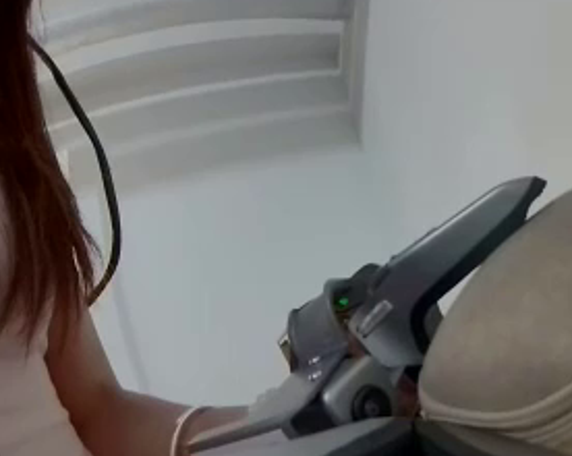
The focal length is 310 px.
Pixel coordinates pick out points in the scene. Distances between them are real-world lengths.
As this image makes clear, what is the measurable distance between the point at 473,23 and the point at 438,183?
377 mm

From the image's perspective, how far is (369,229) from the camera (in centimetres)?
114.3

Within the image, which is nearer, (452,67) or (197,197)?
(452,67)

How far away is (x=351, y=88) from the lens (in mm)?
1188

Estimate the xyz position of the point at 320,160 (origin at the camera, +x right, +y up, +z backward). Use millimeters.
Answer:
(121, 256, -1208)

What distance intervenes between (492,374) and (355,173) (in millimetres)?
1180

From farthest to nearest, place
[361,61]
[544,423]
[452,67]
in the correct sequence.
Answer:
[361,61], [452,67], [544,423]

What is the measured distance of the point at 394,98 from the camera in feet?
2.811

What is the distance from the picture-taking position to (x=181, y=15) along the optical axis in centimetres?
97.0

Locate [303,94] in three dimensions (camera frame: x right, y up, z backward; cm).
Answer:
(4.8, 54.0, -127.6)

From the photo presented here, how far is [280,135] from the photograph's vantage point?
1.228 metres

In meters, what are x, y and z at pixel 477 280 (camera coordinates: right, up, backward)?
(0.062, -0.017, -0.089)

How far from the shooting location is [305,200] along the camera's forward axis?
1.171m

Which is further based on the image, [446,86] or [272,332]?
[272,332]

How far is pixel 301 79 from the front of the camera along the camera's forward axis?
128.9 cm

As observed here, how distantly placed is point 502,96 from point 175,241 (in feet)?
3.411

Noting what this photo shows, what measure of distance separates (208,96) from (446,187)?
3.187ft

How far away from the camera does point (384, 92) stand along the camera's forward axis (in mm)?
919

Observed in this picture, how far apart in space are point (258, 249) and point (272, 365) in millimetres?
396

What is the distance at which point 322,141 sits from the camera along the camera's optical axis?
1.228 m

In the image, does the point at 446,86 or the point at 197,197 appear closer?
the point at 446,86

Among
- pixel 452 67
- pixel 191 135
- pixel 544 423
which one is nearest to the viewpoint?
pixel 544 423

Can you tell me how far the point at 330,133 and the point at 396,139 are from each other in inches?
15.41
